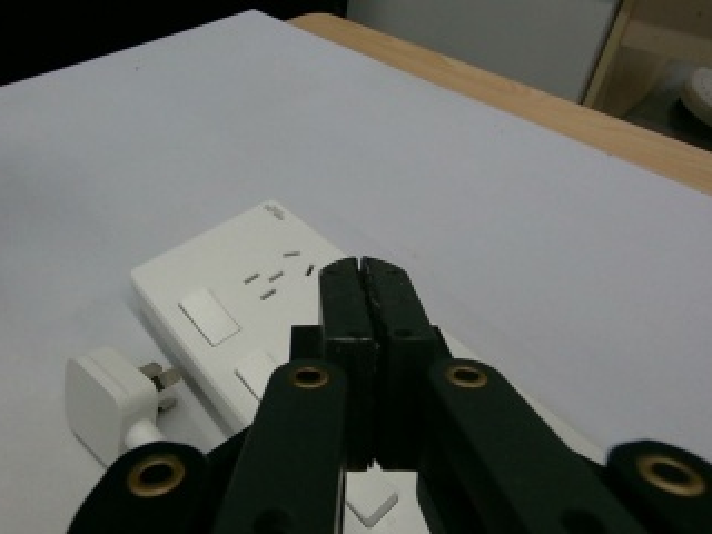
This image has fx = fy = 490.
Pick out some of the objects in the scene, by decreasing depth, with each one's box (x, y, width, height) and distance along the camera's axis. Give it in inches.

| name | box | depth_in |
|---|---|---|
| white power strip | [131, 200, 296, 334] | 8.2 |
| white power plug | [65, 347, 115, 118] | 6.5 |

